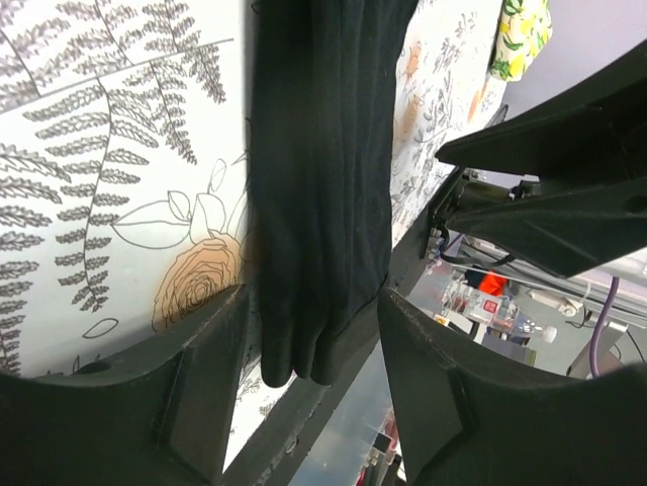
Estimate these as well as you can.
range to the black fabric located at column 327, row 53 from gripper tips ... 82 millimetres
